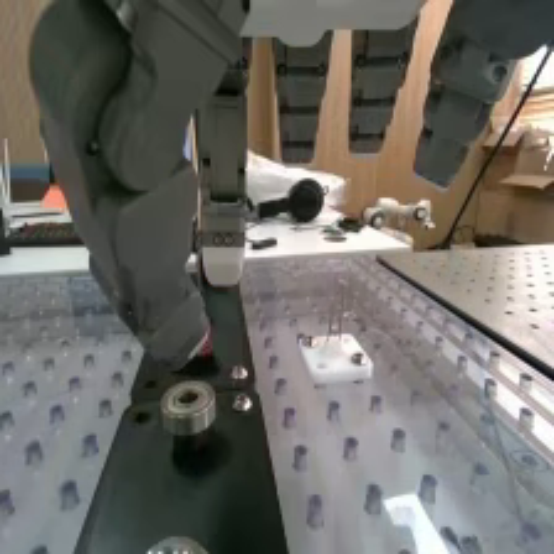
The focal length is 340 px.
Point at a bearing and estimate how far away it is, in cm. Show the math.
Location: (189, 406)
Opposite edges: (161, 409), (216, 409)
Size in pixels = 216 - 161 = 55 px
Actual size ≈ 2.2 cm
Depth = focal length * actual size / size in pixels = 340 * 2.2 / 55 = 13.6 cm
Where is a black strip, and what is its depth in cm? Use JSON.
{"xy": [243, 476], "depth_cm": 13.3}
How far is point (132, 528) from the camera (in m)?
0.11
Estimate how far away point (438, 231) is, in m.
2.91
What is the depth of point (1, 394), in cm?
19.3
